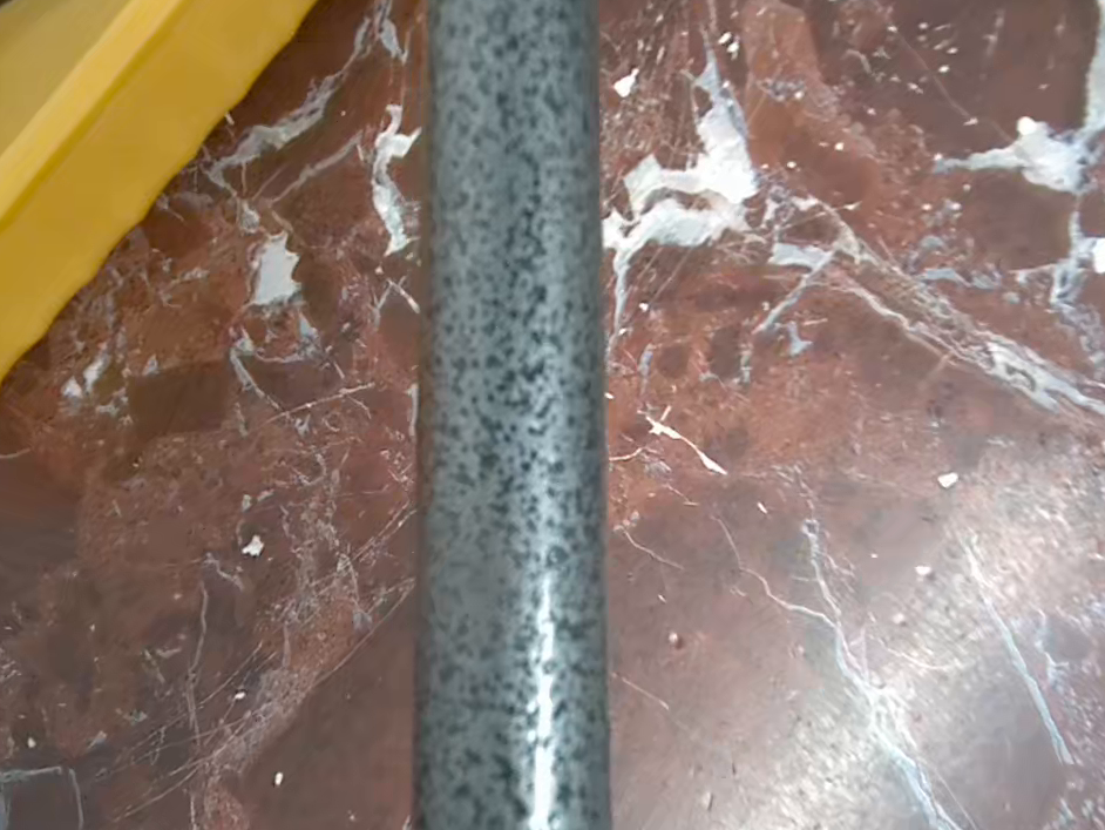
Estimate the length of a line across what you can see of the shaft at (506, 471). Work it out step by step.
Physical span ≈ 2.0 cm
Edges: (422, 471), (602, 471)
Span in pixels = 602 - 422 = 180 px
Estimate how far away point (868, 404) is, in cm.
23.1
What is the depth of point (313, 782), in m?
0.235
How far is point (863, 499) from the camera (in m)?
0.230
